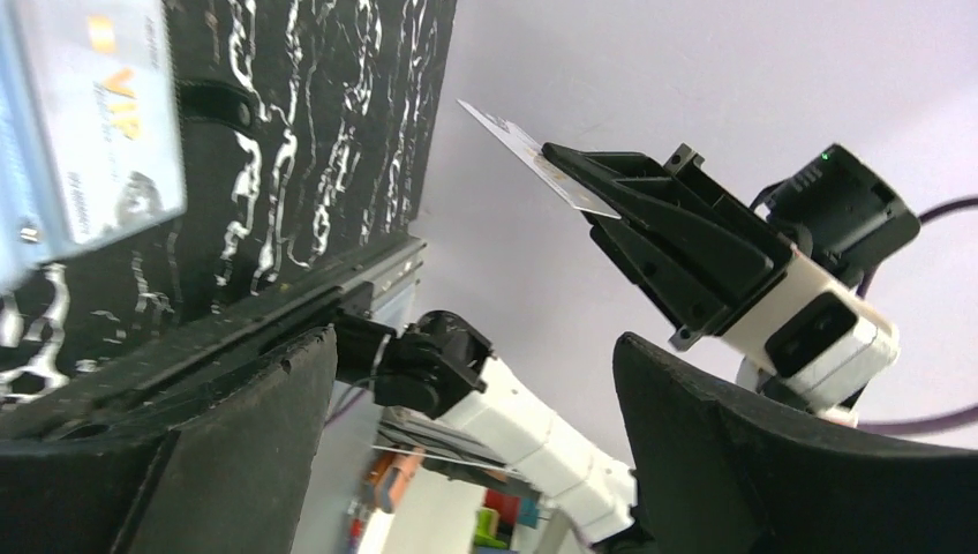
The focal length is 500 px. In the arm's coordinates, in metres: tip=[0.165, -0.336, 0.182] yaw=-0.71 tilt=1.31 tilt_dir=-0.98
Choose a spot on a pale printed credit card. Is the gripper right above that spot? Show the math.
Pale printed credit card: at (96, 46)
Spot straight below the gripper: (10, 214)
Offset right in the picture ≈ 0.066 m
Offset up in the picture ≈ 0.016 m
Picture right, in the arm's axes = (cos(yaw), sin(yaw)) = (cos(-0.71), sin(-0.71)) = (0.758, -0.652)
Picture up, in the arm's axes = (-sin(yaw), cos(yaw)) = (0.652, 0.758)
Move = offset right × picture right + offset up × picture up = 0.066 × (0.758, -0.652) + 0.016 × (0.652, 0.758) = (0.060, -0.031) m
Goal = tip + move = (0.165, -0.336) + (0.060, -0.031) = (0.225, -0.367) m
Distance to move = √(0.060² + (-0.031)²) = 0.068 m
Lined up (within 0.02 m)? 0.068 ≥ 0.02, so no
